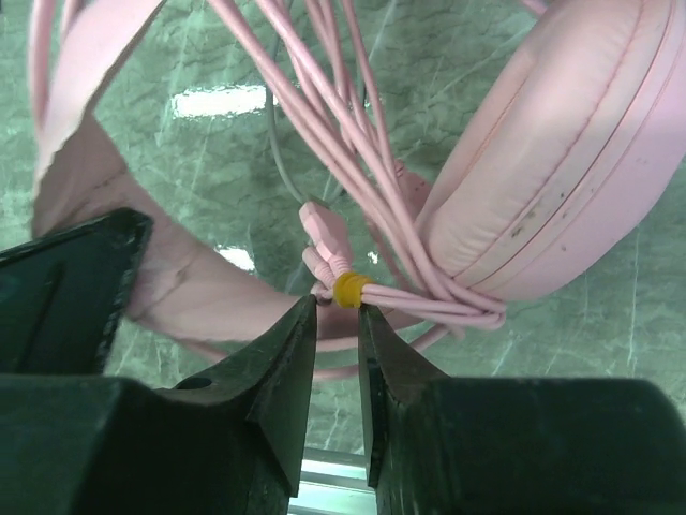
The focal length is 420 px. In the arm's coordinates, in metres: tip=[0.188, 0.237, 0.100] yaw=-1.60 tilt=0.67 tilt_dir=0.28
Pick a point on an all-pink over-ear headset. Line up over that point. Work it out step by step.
All-pink over-ear headset: at (572, 145)
Going straight down, the gripper lands at: (337, 305)
Error right in the image ≈ 0.064 m
Error up in the image ≈ 0.055 m
Image right, in the arm's axes = (cos(yaw), sin(yaw)) = (cos(-1.60), sin(-1.60)) = (-0.029, -1.000)
Image up, in the arm's axes = (-sin(yaw), cos(yaw)) = (1.000, -0.029)
Move = error right × image right + error up × image up = 0.064 × (-0.029, -1.000) + 0.055 × (1.000, -0.029) = (0.053, -0.066) m
Goal = tip + move = (0.188, 0.237) + (0.053, -0.066) = (0.241, 0.171) m
Distance to move = √(0.053² + (-0.066)²) = 0.085 m
Lined up already (within 0.02 m)? 0.085 ≥ 0.02, so no
